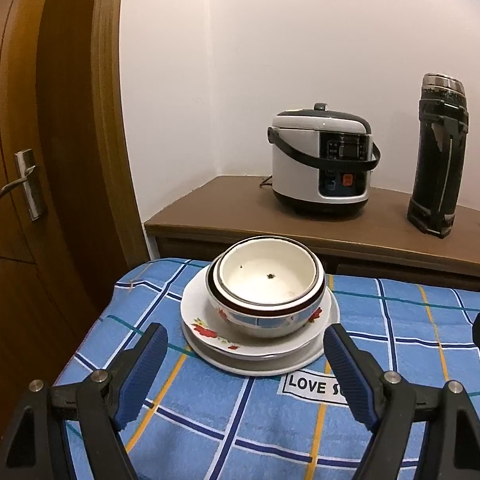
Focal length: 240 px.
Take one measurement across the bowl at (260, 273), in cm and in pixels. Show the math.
Actual span ≈ 11.2 cm
Opposite edges: (214, 272), (323, 273)
Span in the image = √((323 − 214)² + (273 − 272)²) = 109 px
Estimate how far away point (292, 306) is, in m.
0.208
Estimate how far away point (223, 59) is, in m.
0.556
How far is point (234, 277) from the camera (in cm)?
27.6
